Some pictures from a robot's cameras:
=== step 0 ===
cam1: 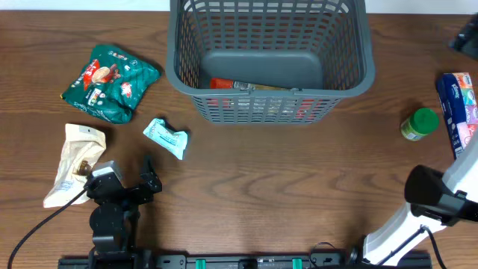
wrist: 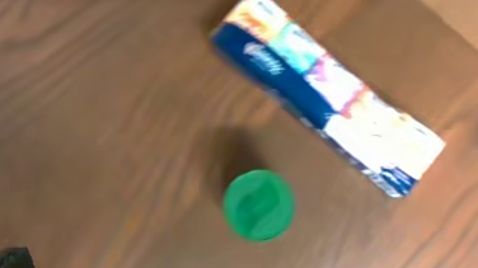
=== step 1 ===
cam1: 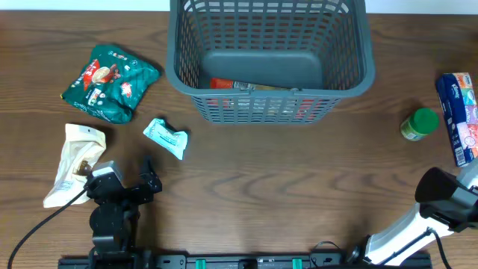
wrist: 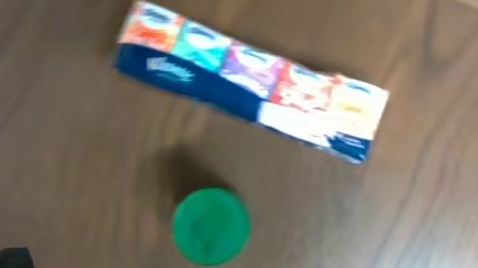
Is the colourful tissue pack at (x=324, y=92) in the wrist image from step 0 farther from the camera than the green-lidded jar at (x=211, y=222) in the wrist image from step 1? yes
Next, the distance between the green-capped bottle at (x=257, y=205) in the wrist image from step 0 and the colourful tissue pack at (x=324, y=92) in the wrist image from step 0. 139 mm
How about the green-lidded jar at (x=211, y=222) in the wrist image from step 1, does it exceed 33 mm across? yes
